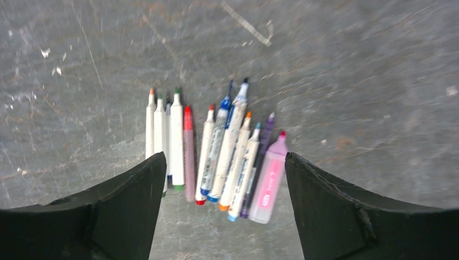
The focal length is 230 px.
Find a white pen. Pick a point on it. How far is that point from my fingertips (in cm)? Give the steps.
Where the fingertips would meet: at (225, 157), depth ≈ 15.0 cm
White pen: at (240, 102), depth ≈ 24.5 cm
Forward = object depth − fingertip depth = 24.5 − 15.0 = 9.5 cm
Right of the fingertips ≈ 1.4 cm
Down from the fingertips ≈ -4.6 cm
Distance = √(forward² + right² + down²) = √(9.5² + 1.4² + (-4.6)²) = 10.6 cm
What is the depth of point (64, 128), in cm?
27.1
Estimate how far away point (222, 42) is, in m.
0.255
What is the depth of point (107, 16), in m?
0.260
